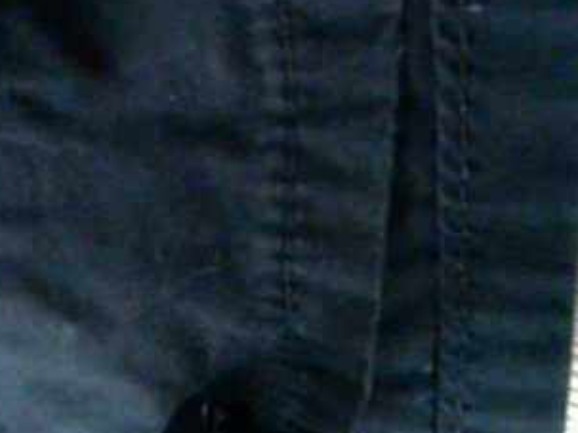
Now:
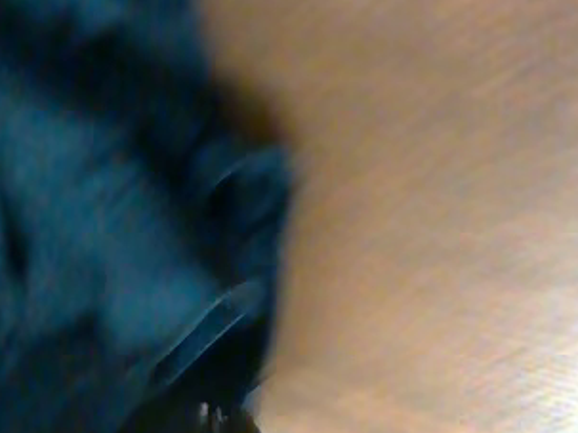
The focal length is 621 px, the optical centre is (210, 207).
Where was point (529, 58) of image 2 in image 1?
out of view
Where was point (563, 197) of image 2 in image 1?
out of view
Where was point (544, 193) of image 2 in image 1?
out of view
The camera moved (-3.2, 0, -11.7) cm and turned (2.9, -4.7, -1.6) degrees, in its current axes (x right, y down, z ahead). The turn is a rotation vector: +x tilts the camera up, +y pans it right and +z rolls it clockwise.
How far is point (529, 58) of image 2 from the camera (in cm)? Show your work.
Match in image 1: out of view, so can't triangulate
Depth by eye ≈ 15.5 cm
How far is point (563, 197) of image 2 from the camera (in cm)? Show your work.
Match in image 1: out of view, so can't triangulate
Depth by eye ≈ 16.3 cm
